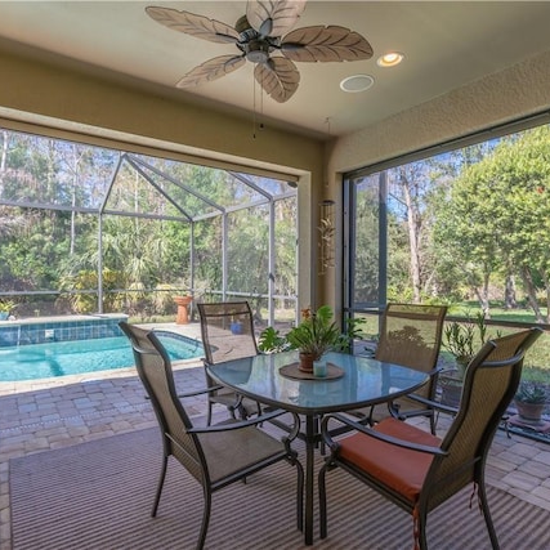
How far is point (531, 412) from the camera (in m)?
3.051
